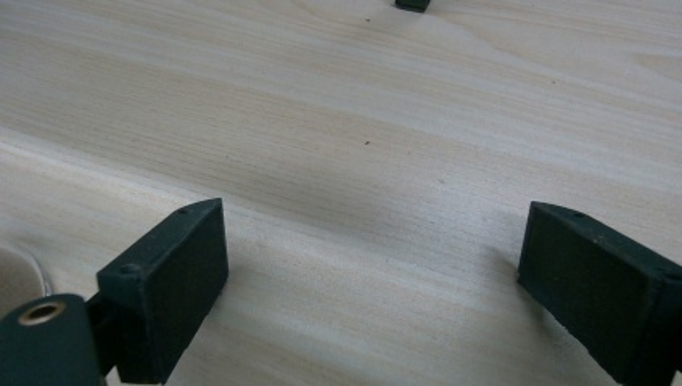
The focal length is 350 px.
Q: What's the camera depth reading for the point at 478,44? Spell it out.
A: fifteen centimetres
Q: What's the distance between the point at 478,44 and the point at 81,253? Spell it out.
A: seventeen centimetres
Q: distance from the point at 102,18 to the point at 618,354? Spell it out.
A: twenty-one centimetres
Q: Which has the larger depth value, the point at 81,253 or the point at 108,61?
A: the point at 108,61
Q: The point at 414,58 — depth? Spell it out.
A: fourteen centimetres
Q: How far does the point at 422,129 sit from the point at 414,58? Spell it out.
A: four centimetres
